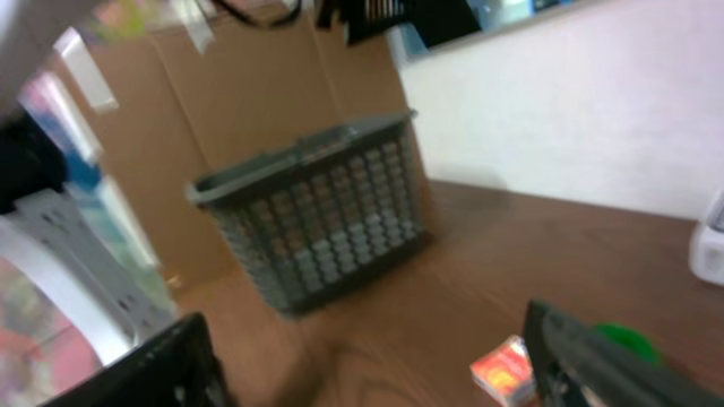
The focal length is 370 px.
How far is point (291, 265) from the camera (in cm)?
62.2
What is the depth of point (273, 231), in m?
0.59
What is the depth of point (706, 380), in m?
0.35
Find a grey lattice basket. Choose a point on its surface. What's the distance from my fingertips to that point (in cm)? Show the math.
Where the fingertips would meet: at (357, 336), depth ≈ 9.5 cm
Grey lattice basket: at (312, 207), depth ≈ 61.3 cm
Forward = object depth - fingertip depth = 61.3 - 9.5 = 51.8 cm
Right of the fingertips ≈ -7.6 cm
Down from the fingertips ≈ -2.6 cm
Total distance = √(forward² + right² + down²) = √(51.8² + (-7.6)² + (-2.6)²) = 52.4 cm
